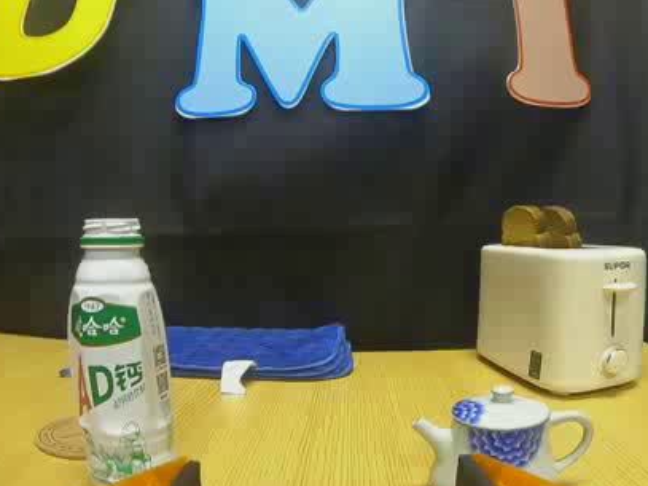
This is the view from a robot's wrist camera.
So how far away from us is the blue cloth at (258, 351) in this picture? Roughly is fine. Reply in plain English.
About 23 in.

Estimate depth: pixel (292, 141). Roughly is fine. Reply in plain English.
I'd say 27 in.

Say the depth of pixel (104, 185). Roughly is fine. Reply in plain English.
27 in from the camera.

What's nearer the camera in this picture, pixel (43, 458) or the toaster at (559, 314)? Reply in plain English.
That would be pixel (43, 458).

